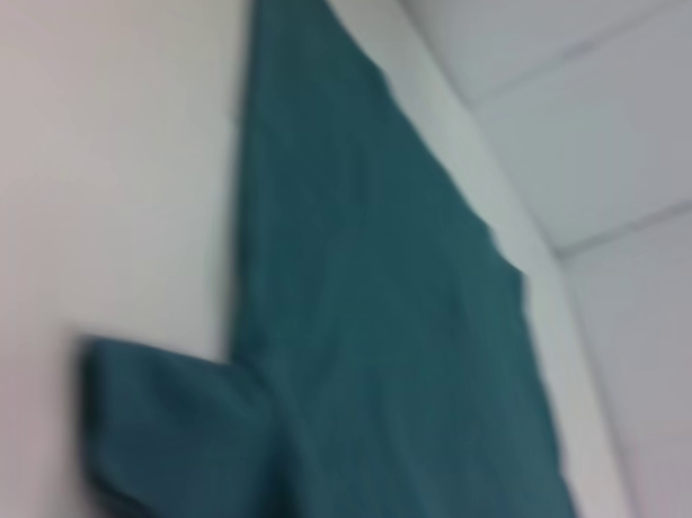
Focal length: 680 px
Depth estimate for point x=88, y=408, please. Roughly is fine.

22 centimeters

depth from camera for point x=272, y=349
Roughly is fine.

31 centimeters

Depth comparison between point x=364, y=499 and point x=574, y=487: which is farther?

point x=574, y=487

